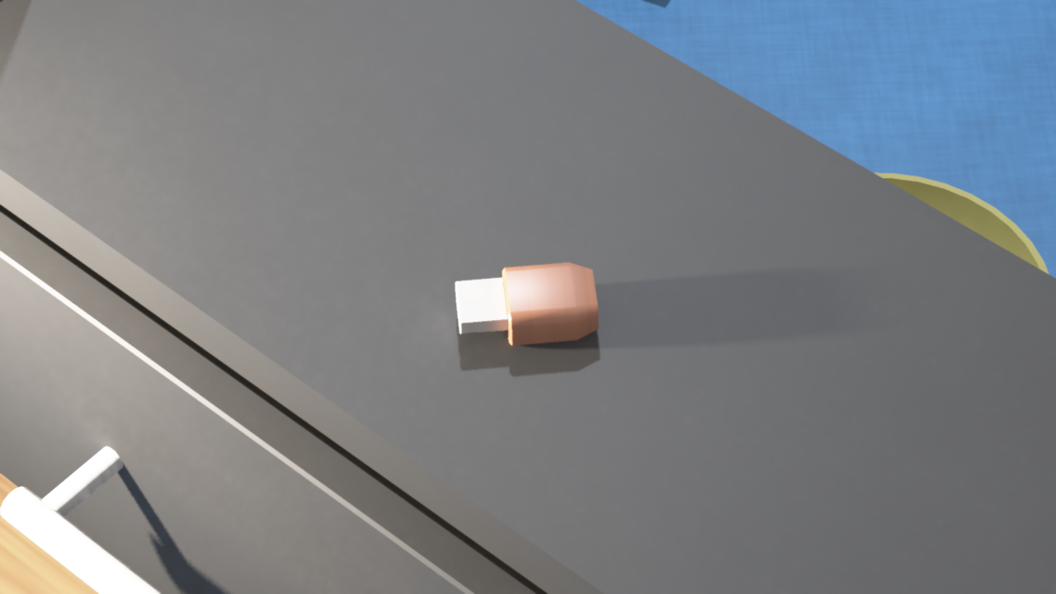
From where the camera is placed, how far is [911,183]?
111.8 centimetres

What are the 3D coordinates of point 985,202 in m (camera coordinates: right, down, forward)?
(0.193, -0.040, 1.109)

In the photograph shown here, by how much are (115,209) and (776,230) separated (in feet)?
0.595

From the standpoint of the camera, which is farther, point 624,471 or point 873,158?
point 873,158

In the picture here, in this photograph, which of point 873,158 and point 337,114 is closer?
point 337,114

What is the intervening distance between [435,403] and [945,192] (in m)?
0.486

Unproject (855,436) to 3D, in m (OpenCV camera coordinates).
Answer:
(0.083, 0.035, 0.669)

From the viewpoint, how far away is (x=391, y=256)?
2.333 ft

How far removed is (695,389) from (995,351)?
0.262 ft

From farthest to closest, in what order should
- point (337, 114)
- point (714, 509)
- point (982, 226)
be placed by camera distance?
1. point (982, 226)
2. point (337, 114)
3. point (714, 509)

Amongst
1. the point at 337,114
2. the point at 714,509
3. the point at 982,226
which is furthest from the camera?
the point at 982,226

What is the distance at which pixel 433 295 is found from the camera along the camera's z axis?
2.303 ft

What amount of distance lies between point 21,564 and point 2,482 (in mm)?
42

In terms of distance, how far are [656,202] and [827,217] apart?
0.047m

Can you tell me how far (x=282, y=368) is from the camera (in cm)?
68.7

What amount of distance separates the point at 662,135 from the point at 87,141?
162 mm

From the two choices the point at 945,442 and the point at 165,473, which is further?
the point at 165,473

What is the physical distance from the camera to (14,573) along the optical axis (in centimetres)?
101.4

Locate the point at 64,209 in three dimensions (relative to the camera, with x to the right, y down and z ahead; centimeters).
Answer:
(-12.8, -2.4, 72.4)

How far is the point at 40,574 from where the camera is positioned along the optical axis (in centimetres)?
101.3

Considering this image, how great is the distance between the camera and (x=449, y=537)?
0.675 m

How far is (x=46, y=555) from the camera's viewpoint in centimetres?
101.9

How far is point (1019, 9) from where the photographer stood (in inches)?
48.71
